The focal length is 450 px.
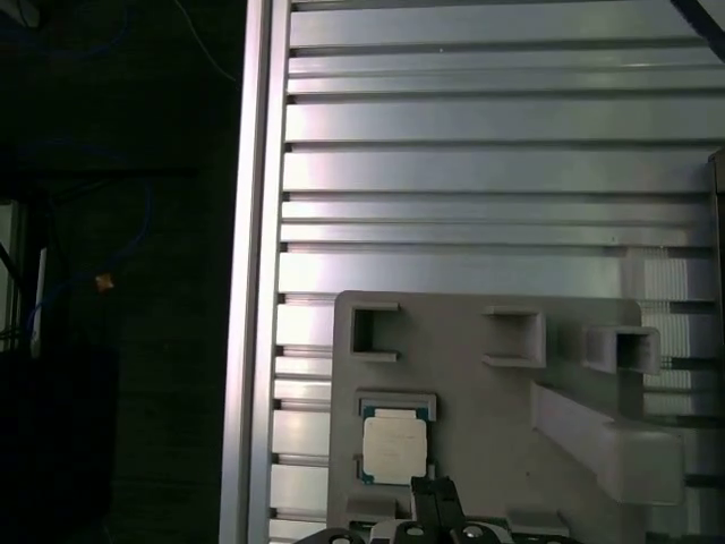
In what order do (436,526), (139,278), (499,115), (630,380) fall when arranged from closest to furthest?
(436,526)
(630,380)
(499,115)
(139,278)

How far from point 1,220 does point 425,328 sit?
4.155 ft

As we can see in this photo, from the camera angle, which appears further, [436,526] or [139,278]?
[139,278]

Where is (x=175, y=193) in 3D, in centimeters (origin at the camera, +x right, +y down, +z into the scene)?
(-52.8, -23.6, 124.8)

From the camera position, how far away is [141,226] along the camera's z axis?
125.0 cm

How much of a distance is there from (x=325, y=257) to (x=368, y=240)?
3.5 centimetres

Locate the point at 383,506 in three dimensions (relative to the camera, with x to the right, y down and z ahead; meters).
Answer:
(0.014, 0.157, 0.307)

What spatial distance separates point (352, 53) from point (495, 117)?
123mm

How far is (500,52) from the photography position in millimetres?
341

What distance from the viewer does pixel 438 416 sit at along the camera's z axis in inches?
12.48

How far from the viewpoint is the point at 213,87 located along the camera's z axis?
1265mm

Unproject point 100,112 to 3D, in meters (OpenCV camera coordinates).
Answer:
(-0.769, -0.481, 1.294)

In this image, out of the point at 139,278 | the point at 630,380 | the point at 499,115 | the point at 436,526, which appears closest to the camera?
the point at 436,526

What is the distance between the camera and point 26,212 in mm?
1161

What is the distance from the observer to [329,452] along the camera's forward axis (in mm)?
323

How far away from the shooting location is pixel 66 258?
4.133ft

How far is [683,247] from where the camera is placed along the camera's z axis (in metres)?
0.32

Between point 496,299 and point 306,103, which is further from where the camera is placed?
point 306,103

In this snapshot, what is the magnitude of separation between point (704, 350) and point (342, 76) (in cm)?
33.4

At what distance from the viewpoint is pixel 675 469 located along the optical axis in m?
0.17

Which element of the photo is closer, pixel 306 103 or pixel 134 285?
pixel 306 103

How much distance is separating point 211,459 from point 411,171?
1090mm

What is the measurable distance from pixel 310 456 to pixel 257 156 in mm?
233
